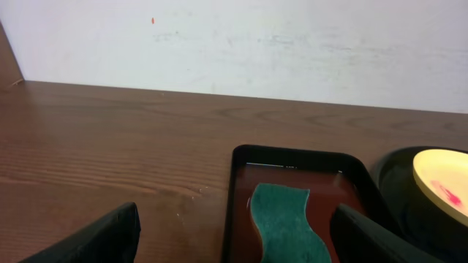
Prompt: Side offset from my fingertips to the tray at (241, 191) in meters?
Response: 0.008 to the right

Prompt: Where along the depth axis is the tray at (241, 191), counting from the camera in meters?
Response: 0.325

